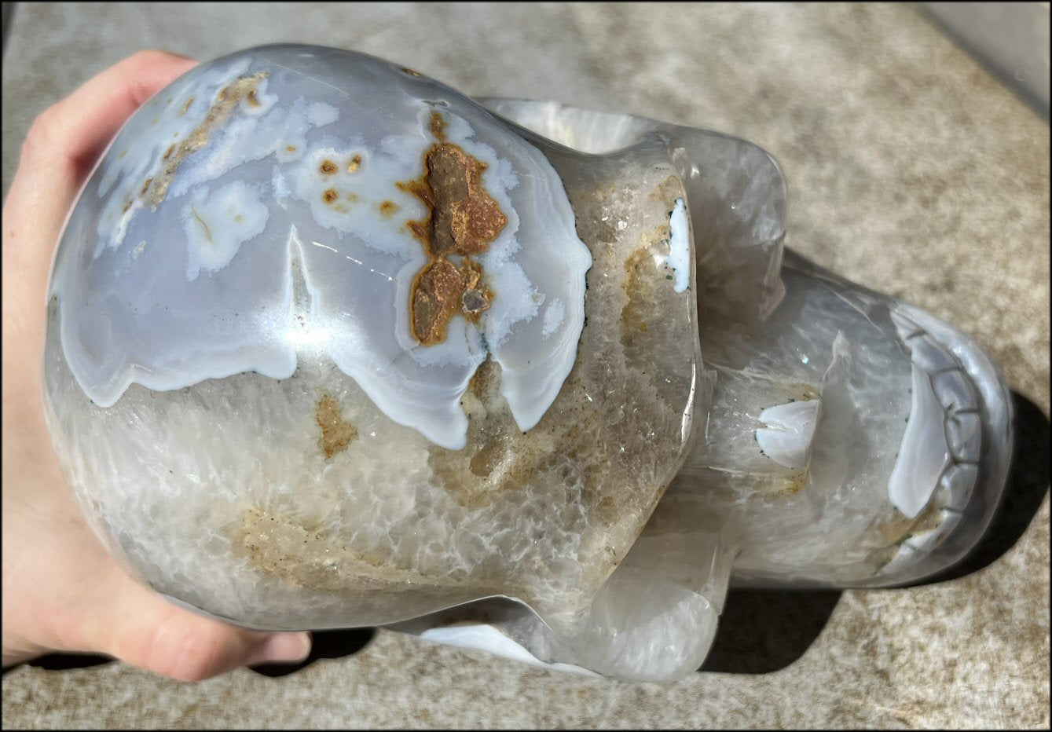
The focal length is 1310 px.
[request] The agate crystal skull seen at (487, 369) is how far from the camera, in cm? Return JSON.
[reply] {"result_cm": 24.6}
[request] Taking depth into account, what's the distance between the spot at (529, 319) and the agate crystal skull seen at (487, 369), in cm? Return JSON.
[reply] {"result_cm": 1.2}
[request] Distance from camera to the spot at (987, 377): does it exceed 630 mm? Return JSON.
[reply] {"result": false}
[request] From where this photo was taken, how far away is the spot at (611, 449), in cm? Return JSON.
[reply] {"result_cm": 25.9}
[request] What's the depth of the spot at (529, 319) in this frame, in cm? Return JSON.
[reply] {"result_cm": 24.8}
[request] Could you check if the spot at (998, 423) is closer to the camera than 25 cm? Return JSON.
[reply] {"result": false}
